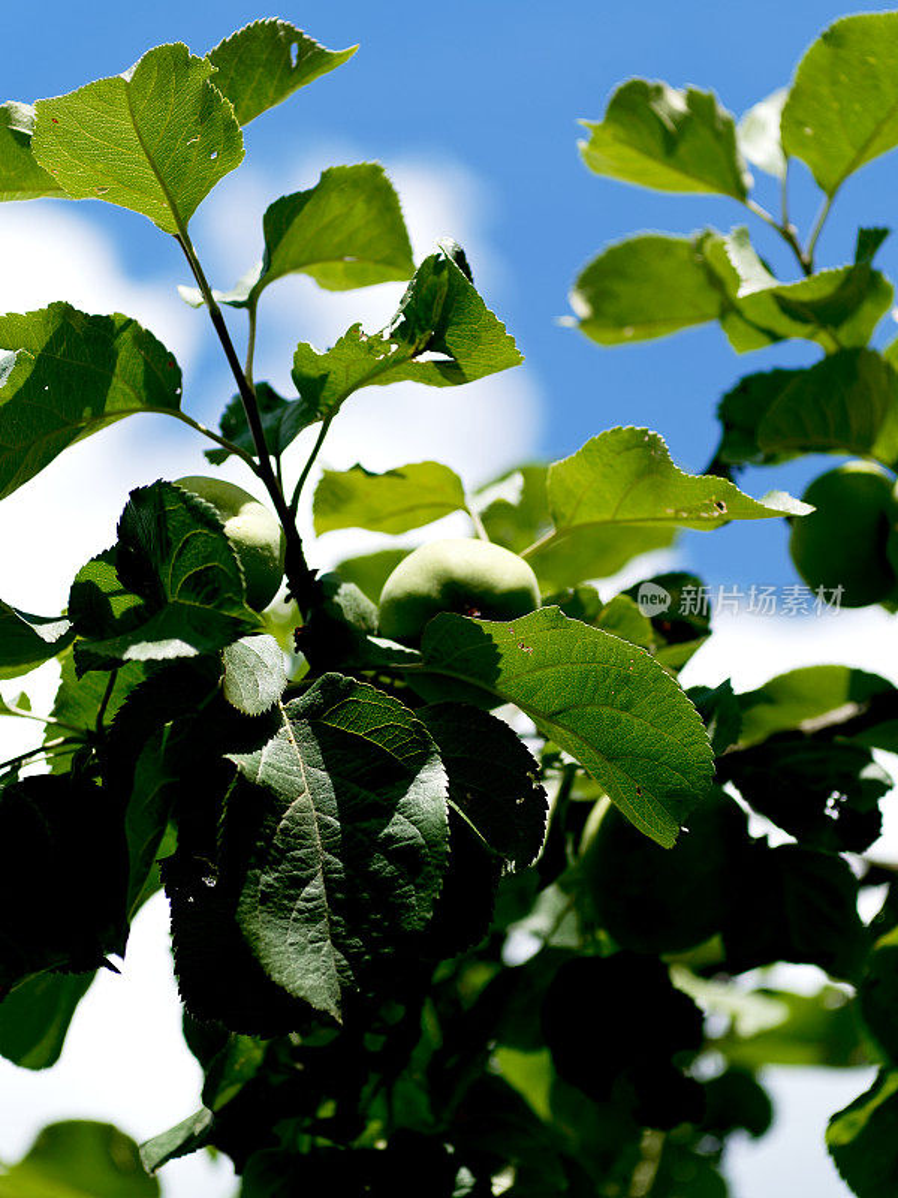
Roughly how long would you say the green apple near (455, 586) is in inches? Roughly 1.8 inches.
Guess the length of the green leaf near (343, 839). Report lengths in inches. Probably 3.0 inches.
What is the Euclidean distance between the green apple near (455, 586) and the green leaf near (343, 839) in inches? That's roughly 4.9 inches.
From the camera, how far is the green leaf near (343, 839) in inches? The depth is 15.6 inches.
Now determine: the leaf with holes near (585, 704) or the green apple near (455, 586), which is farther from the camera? The farther one is the green apple.
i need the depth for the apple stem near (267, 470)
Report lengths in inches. Close to 18.9 inches.
